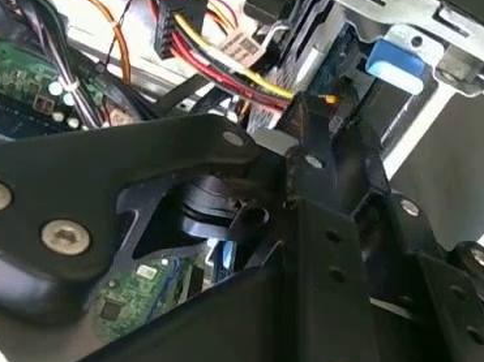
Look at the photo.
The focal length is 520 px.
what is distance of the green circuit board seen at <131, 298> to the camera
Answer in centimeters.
40.3
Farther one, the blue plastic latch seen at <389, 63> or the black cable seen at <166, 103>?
black cable
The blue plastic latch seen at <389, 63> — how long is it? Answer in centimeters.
1.6
